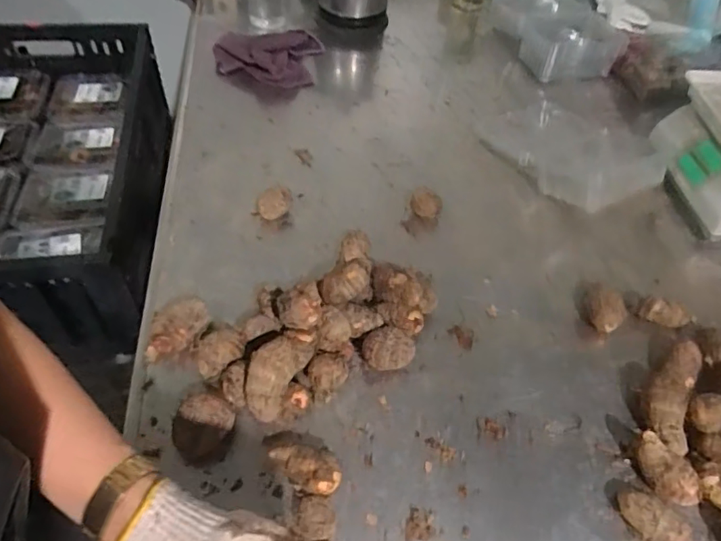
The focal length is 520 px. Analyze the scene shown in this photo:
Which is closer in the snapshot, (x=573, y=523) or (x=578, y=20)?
(x=573, y=523)

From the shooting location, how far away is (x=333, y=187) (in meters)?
0.800

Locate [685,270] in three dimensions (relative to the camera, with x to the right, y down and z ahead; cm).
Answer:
(45.7, 0.0, 73.9)

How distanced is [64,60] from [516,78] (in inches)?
34.51

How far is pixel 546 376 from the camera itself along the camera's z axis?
0.619 meters

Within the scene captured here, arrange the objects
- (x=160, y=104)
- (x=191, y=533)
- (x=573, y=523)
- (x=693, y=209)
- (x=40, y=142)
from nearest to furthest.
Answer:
(x=191, y=533), (x=573, y=523), (x=693, y=209), (x=40, y=142), (x=160, y=104)

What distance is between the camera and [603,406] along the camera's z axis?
59.5 cm

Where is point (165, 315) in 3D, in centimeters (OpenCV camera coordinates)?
(-21.7, 5.0, 58.3)

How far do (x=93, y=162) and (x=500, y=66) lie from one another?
2.602 feet

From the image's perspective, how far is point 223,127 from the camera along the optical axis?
2.832ft

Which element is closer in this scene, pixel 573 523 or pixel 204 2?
pixel 573 523

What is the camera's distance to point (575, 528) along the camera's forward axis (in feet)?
1.681

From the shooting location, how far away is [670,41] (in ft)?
3.455

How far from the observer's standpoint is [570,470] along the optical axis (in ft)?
1.792

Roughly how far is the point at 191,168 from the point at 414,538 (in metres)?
0.592

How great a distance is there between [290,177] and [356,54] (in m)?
0.383

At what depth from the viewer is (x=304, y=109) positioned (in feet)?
3.025

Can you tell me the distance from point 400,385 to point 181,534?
32.4 cm

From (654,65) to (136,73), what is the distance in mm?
953

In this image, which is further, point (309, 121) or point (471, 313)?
point (309, 121)

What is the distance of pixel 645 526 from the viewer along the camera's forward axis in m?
0.495

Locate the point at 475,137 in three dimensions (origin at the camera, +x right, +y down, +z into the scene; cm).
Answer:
(19.5, -22.4, 88.9)

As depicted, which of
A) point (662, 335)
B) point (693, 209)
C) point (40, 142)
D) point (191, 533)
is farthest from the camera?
point (40, 142)
